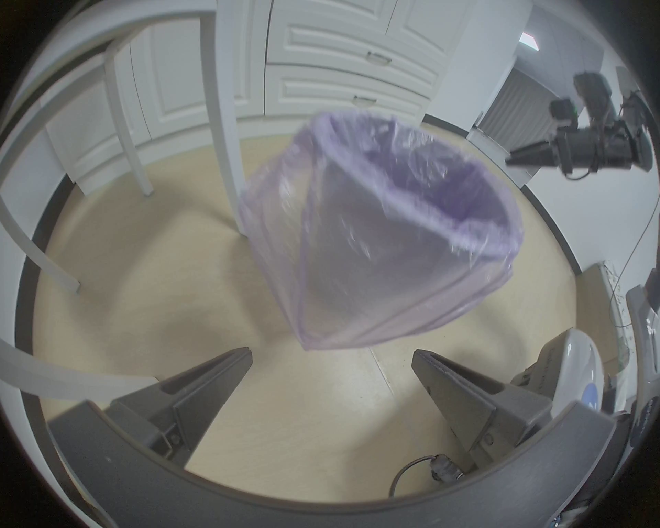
Query: Kindly provide the distance between pixel (212, 275) and pixel (264, 132). Use inches.
Result: Somewhere around 23.3 in.
Query: What depth does the camera see pixel (264, 132) at in inches?
Result: About 22.1 in.
Query: Please tell me the depth of pixel (315, 355) as seen from the camera. Use inches.
Result: Roughly 10.3 in.
Query: How far into the scene is pixel (212, 275), counting from the camera in inches?
Result: Depth: 11.4 in.
